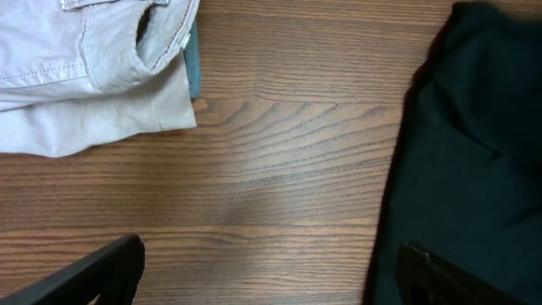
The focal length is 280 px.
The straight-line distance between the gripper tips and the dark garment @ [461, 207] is 284 millimetres.
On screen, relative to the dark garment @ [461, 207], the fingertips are lower.
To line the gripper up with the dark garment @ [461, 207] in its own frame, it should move 203 millimetres right and 109 millimetres down.
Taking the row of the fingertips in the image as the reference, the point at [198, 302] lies below it.
